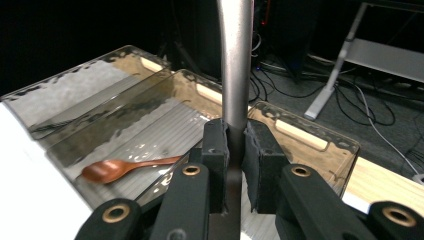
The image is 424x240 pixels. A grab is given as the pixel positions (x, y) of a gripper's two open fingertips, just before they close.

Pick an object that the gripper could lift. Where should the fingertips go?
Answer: [[60, 189], [80, 174]]

